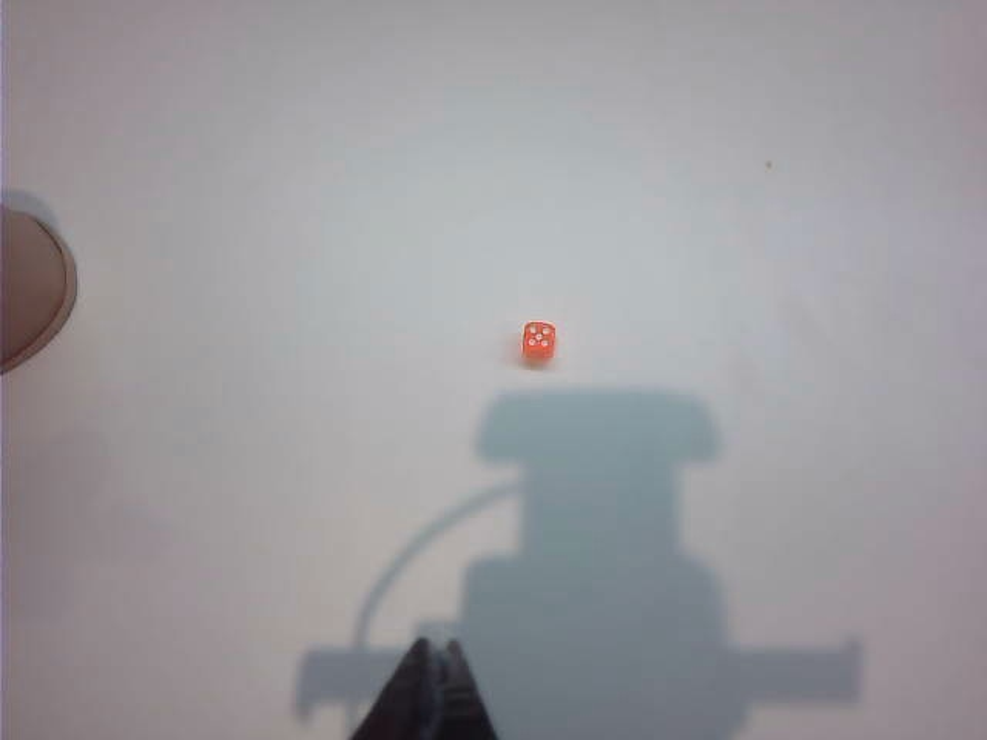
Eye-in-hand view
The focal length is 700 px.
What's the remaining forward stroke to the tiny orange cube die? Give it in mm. 174 mm.
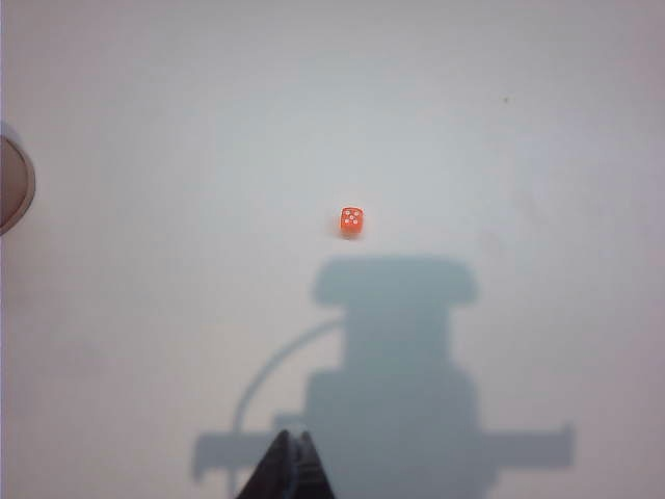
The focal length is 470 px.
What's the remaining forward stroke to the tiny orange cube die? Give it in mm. 175 mm.
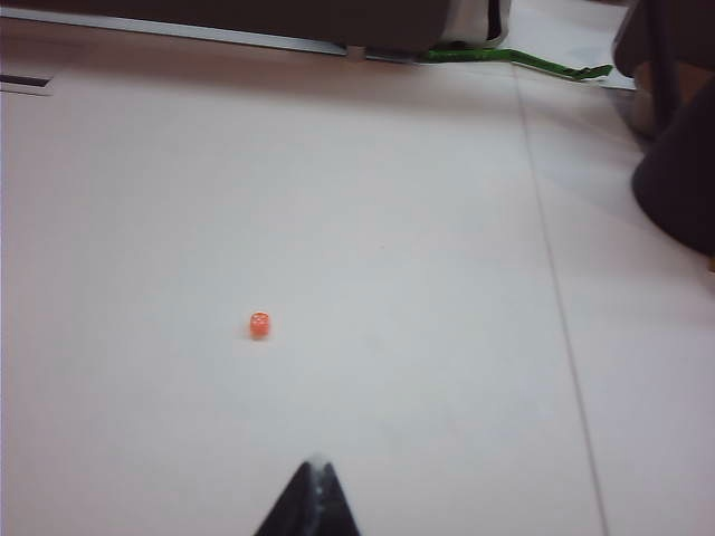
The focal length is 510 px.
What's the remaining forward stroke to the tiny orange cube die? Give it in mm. 216 mm.
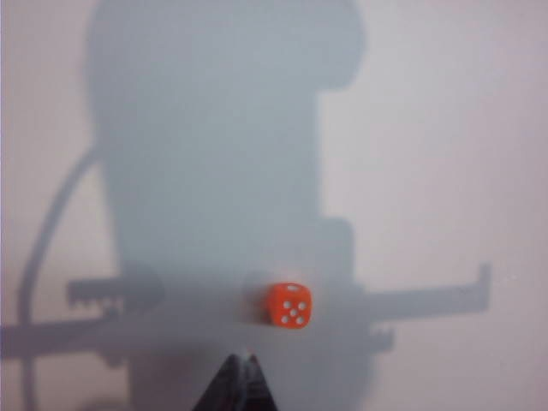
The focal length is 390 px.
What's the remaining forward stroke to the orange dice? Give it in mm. 31 mm.
